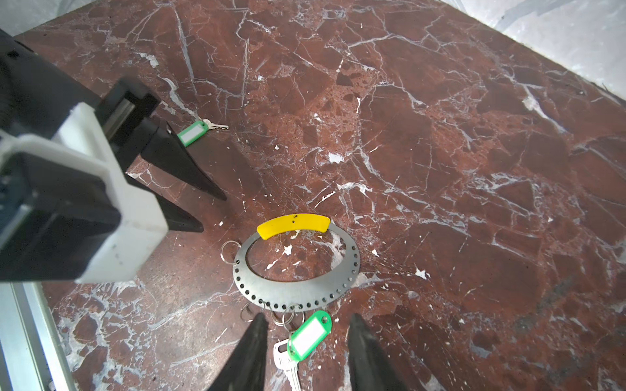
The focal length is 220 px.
Prompt: Where in 3D space is the metal key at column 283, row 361, relative to the camera? Use the camera axes x right, y down, z forward and give the answer in inches.
Response: (-0.8, 5.6, 8.0)

Prompt: Along the camera axes (x right, y down, z forward), how far is the green tag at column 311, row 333 from the camera in each direction? Give signed values in inches.
Response: (0.3, 4.7, 8.1)

